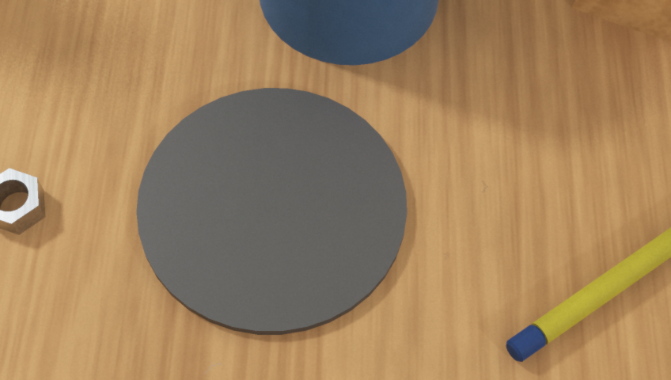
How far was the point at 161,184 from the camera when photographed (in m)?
0.348

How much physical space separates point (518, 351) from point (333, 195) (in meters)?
0.086

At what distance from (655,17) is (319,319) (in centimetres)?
18.2

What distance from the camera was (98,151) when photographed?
1.175 ft

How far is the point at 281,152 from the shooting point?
356 millimetres

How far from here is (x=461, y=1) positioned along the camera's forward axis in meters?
0.394

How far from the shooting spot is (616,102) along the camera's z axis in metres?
0.374

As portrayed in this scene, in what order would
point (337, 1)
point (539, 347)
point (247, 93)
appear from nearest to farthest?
point (539, 347)
point (337, 1)
point (247, 93)

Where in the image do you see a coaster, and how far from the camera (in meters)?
(271, 210), 0.345 meters

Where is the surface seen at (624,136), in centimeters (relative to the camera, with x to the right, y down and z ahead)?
(11.2, -2.1, 36.7)

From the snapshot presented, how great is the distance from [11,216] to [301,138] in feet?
0.354

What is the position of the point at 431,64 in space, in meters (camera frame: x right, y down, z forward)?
(0.038, -0.050, 0.380)

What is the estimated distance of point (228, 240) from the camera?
339 mm

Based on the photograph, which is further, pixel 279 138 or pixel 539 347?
pixel 279 138

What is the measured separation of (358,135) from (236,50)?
63 millimetres

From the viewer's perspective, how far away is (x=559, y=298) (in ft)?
1.105

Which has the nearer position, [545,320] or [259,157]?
[545,320]

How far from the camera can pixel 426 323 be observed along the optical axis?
33.1 centimetres
